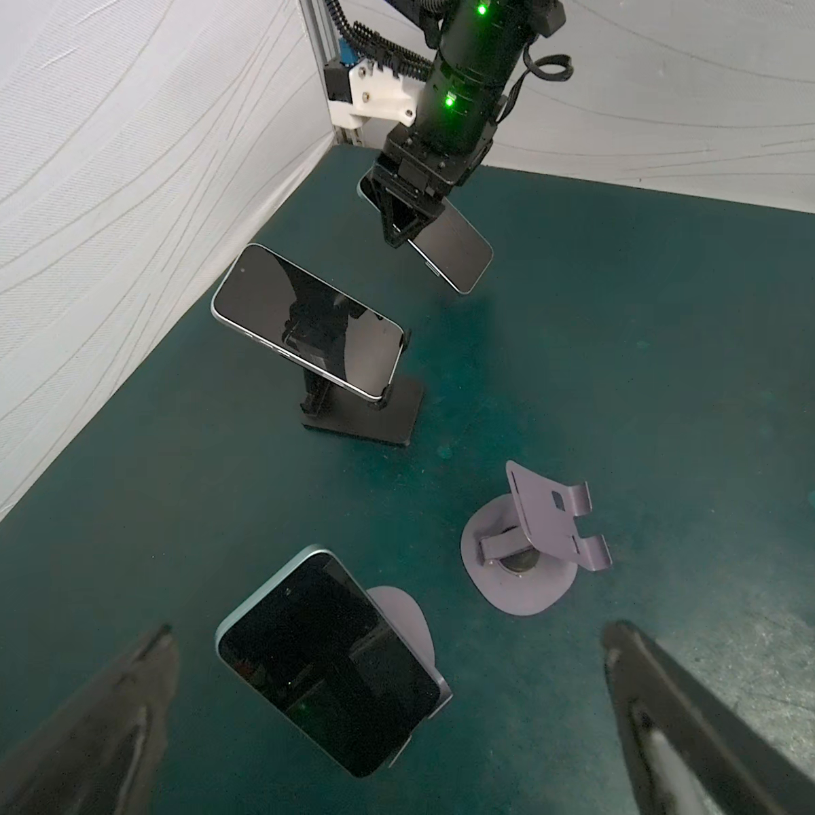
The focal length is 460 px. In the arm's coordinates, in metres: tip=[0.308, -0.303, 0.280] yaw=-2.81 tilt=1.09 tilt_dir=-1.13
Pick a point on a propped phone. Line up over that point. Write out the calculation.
Propped phone: at (309, 640)
Going straight down, the gripper lands at: (463, 707)
Offset right in the picture ≈ -0.071 m
Offset up in the picture ≈ 0.025 m
Picture right, in the arm's axes = (cos(yaw), sin(yaw)) = (cos(-2.81), sin(-2.81)) = (-0.946, -0.326)
Picture up, in the arm's axes = (-sin(yaw), cos(yaw)) = (0.326, -0.946)
Move = offset right × picture right + offset up × picture up = -0.071 × (-0.946, -0.326) + 0.025 × (0.326, -0.946) = (0.075, -0.001) m
Target = tip + move = (0.308, -0.303) + (0.075, -0.001) = (0.383, -0.304) m
Distance to move = √(0.075² + (-0.001)²) = 0.075 m
Lined up to begin with (within 0.02 m)? 0.075 ≥ 0.02, so no
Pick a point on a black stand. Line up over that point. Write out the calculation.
Black stand: at (336, 411)
Going straight down, the gripper lands at: (463, 707)
Offset right in the picture ≈ -0.100 m
Offset up in the picture ≈ 0.231 m
Picture right, in the arm's axes = (cos(yaw), sin(yaw)) = (cos(-2.81), sin(-2.81)) = (-0.946, -0.326)
Picture up, in the arm's axes = (-sin(yaw), cos(yaw)) = (0.326, -0.946)
Move = offset right × picture right + offset up × picture up = -0.100 × (-0.946, -0.326) + 0.231 × (0.326, -0.946) = (0.170, -0.186) m
Target = tip + move = (0.308, -0.303) + (0.170, -0.186) = (0.478, -0.489) m
Distance to move = √(0.170² + (-0.186)²) = 0.252 m
Lined up to begin with (within 0.02 m)? 0.252 ≥ 0.02, so no
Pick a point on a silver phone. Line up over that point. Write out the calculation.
Silver phone: at (272, 301)
Going straight down, the gripper lands at: (463, 707)
Offset right in the picture ≈ -0.113 m
Offset up in the picture ≈ 0.244 m
Picture right, in the arm's axes = (cos(yaw), sin(yaw)) = (cos(-2.81), sin(-2.81)) = (-0.946, -0.326)
Picture up, in the arm's axes = (-sin(yaw), cos(yaw)) = (0.326, -0.946)
Move = offset right × picture right + offset up × picture up = -0.113 × (-0.946, -0.326) + 0.244 × (0.326, -0.946) = (0.186, -0.194) m
Target = tip + move = (0.308, -0.303) + (0.186, -0.194) = (0.494, -0.497) m
Distance to move = √(0.186² + (-0.194)²) = 0.269 m
Lined up to begin with (within 0.02 m)? 0.269 ≥ 0.02, so no
